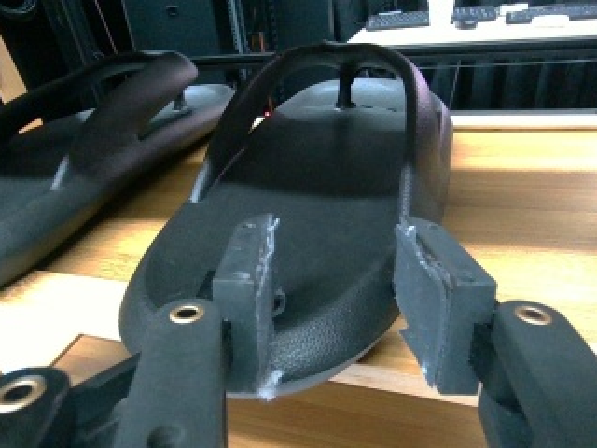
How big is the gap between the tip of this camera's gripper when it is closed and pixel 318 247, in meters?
0.012

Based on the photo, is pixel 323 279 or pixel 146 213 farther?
pixel 146 213

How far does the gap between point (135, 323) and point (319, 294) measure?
0.054m

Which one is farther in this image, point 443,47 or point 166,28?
point 166,28

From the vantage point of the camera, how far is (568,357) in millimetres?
59

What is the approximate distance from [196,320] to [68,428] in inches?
0.90

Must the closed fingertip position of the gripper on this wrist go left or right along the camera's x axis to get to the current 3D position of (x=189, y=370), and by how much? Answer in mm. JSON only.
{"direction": "left", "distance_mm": 24}

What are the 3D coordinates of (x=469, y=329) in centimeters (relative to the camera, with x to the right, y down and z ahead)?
(3.1, 1.9, 7.3)

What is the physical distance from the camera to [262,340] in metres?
0.077

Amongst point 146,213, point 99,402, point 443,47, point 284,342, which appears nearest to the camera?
point 99,402

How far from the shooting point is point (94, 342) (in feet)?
1.282

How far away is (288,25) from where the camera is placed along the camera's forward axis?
5.895ft

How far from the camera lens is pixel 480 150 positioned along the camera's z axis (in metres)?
0.246

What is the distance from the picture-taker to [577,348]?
0.199 ft

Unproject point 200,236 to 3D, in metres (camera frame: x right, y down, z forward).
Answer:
(-0.035, 0.004, 0.144)

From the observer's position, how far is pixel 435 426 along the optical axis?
0.933 feet

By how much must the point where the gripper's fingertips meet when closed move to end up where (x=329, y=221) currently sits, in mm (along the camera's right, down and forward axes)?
(2, -10, 29)

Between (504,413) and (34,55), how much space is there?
5.456 feet

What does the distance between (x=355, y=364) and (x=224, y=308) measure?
44 mm

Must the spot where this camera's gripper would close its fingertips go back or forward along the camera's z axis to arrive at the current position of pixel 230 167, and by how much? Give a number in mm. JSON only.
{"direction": "forward", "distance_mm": 72}

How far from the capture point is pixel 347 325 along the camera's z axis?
3.71 inches

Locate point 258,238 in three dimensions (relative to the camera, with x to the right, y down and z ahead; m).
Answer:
(-0.009, 0.003, 0.089)

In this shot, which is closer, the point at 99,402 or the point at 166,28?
the point at 99,402

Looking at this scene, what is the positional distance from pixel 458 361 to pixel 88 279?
0.485 feet

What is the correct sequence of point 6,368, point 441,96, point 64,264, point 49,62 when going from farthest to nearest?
point 441,96 → point 49,62 → point 6,368 → point 64,264

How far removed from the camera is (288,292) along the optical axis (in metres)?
0.101

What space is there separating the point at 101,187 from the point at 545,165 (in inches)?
9.22
